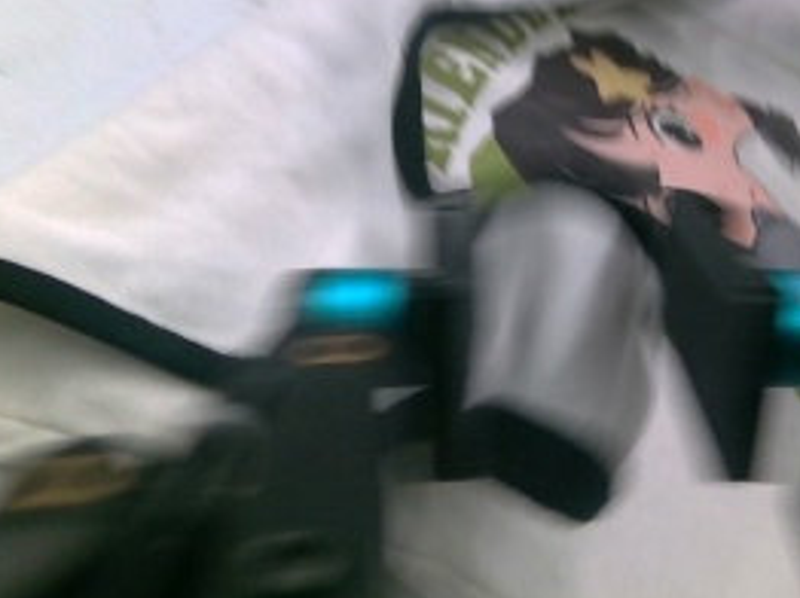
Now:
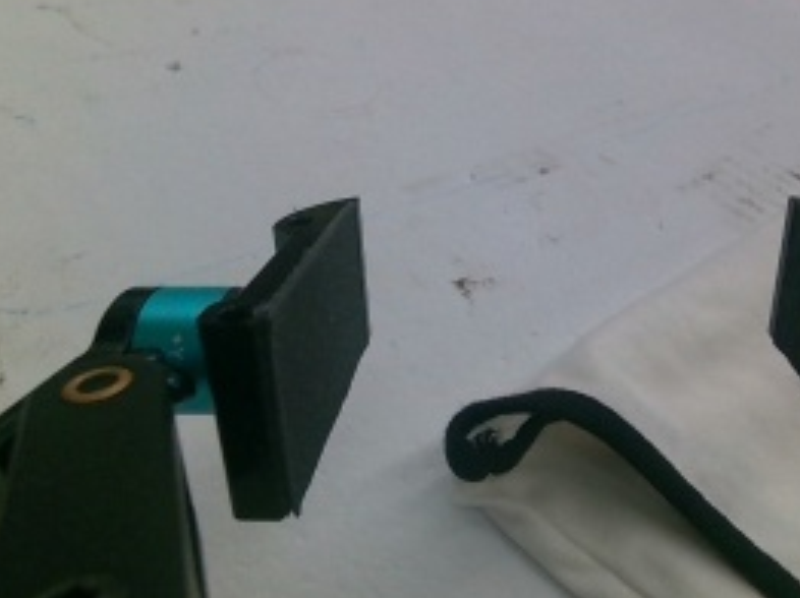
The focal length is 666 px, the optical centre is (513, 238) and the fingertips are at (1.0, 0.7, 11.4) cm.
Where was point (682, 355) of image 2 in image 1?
[137, 176]
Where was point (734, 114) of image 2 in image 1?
out of view
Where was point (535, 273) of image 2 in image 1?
out of view
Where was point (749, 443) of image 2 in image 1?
[228, 247]
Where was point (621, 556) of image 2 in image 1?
[54, 408]
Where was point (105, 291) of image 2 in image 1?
out of view
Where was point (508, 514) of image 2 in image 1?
out of view
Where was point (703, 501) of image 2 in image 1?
[145, 326]
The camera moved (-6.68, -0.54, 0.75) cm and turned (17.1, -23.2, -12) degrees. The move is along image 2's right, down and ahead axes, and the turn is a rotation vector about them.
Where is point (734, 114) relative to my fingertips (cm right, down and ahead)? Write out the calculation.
Same point in image 1: out of view, so can't triangulate
Depth ≈ 34.1 cm
Right of the camera = (x - centre x) × depth / focal length = (734 - 513) × 34.1 / 666 = 11.3 cm
Down from the camera = (y - centre y) × depth / focal length = (114 - 238) × 34.1 / 666 = -6.3 cm
From the fingertips = (right, down, depth) - fingertips = (11.3, -6.3, 34.1) - (1.0, 0.7, 11.4) = (10.3, -7.0, 22.7) cm
If I closed now, would that point be between the fingertips? no
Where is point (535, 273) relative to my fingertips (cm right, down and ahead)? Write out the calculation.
Same point in image 1: out of view, so can't triangulate
Depth ≈ 21.1 cm
Right of the camera = (x - centre x) × depth / focal length = (535 - 513) × 21.1 / 666 = 0.7 cm
Down from the camera = (y - centre y) × depth / focal length = (273 - 238) × 21.1 / 666 = 1.1 cm
From the fingertips = (right, down, depth) - fingertips = (0.7, 1.1, 21.1) - (1.0, 0.7, 11.4) = (-0.3, 0.4, 9.7) cm
If I closed now, would that point be between the fingertips? no
